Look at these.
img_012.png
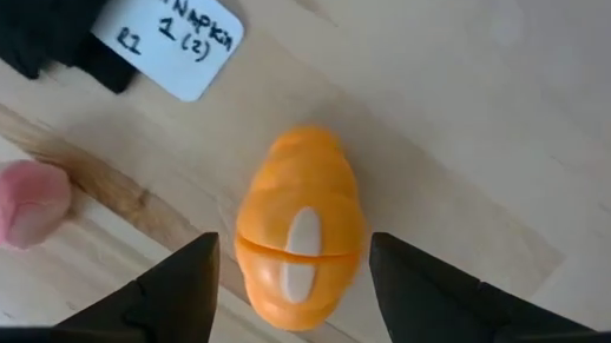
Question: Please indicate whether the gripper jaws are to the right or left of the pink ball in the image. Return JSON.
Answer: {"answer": "right"}

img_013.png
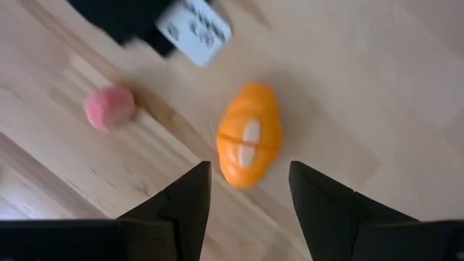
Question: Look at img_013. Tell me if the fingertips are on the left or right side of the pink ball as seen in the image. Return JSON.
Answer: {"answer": "right"}

